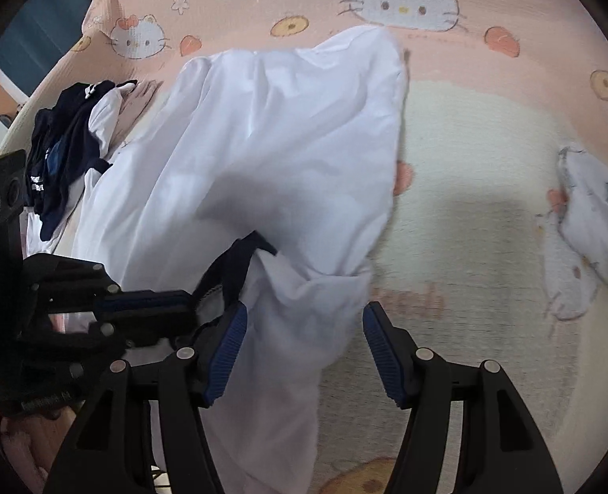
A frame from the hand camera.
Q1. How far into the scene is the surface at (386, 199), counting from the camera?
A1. 152 millimeters

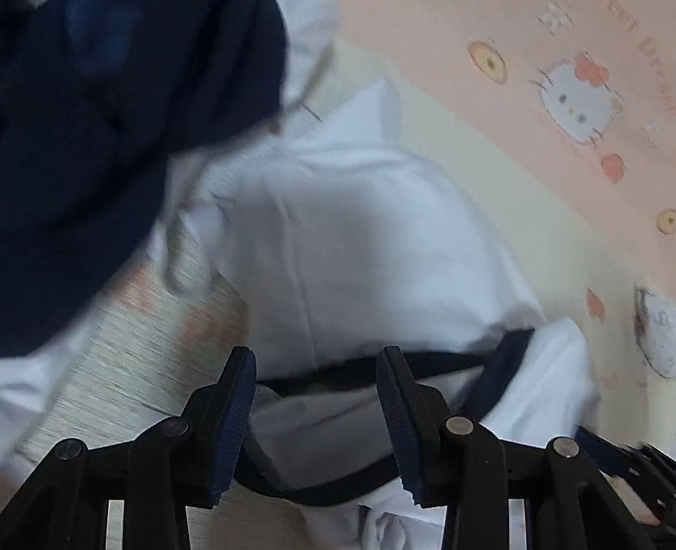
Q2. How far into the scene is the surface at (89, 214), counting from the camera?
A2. 99 millimeters

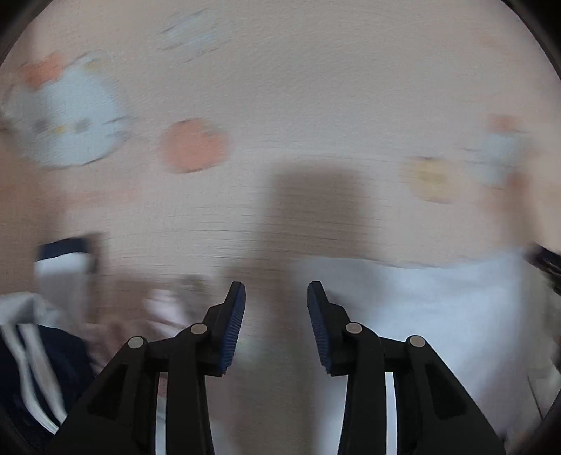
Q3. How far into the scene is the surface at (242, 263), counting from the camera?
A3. 145 millimeters

